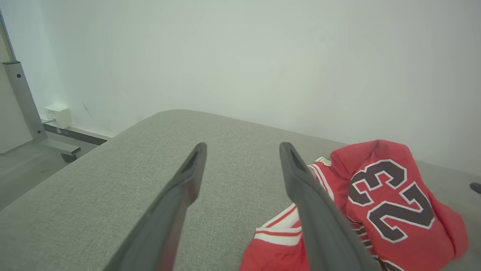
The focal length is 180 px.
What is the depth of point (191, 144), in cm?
35.0
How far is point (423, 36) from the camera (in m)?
0.47
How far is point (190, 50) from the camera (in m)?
0.59
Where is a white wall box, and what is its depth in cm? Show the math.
Location: (58, 116)
Endpoints: (55, 103), (62, 129)
Span in the image = sqrt((62 - 55)^2 + (129 - 103)^2) = 27 px
Actual span ≈ 12.1 cm
Distance = focal length * actual span / span in the image = 180 * 12.1 / 27 = 80.7 cm
